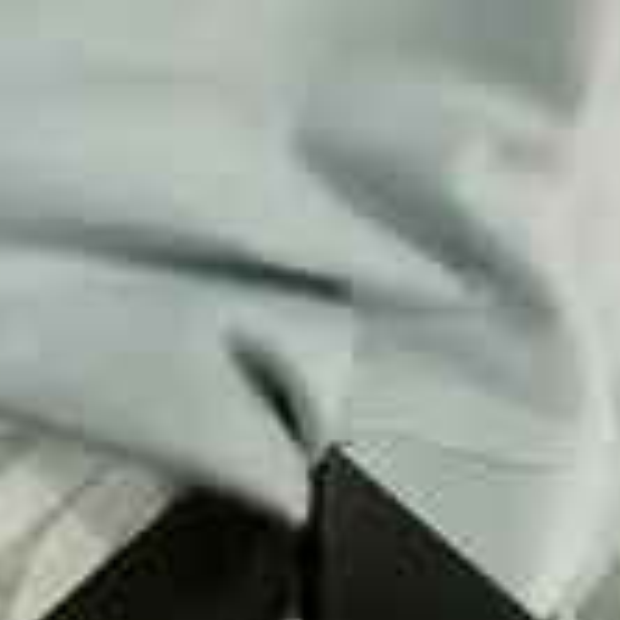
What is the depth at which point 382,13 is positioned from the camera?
0.639 feet

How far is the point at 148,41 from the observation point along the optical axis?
0.558 ft

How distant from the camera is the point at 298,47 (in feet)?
0.616

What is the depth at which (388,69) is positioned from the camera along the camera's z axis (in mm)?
200

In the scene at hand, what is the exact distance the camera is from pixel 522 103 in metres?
0.220

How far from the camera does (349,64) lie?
195mm

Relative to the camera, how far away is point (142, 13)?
0.168m
